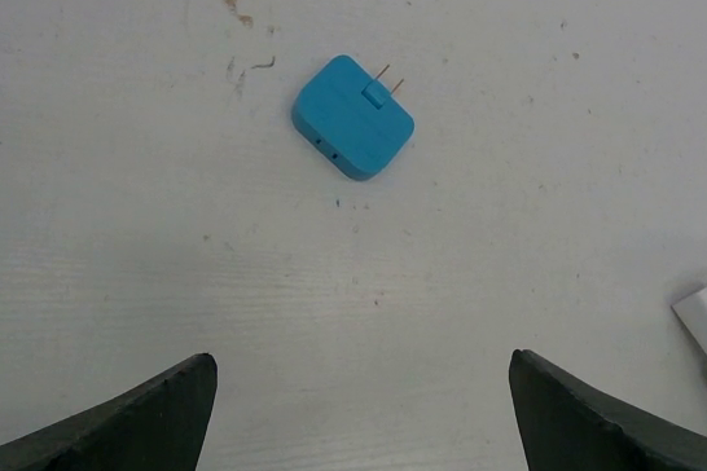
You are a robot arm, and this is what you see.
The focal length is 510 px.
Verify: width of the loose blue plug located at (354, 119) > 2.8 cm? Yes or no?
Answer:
yes
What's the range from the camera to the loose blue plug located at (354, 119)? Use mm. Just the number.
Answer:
294
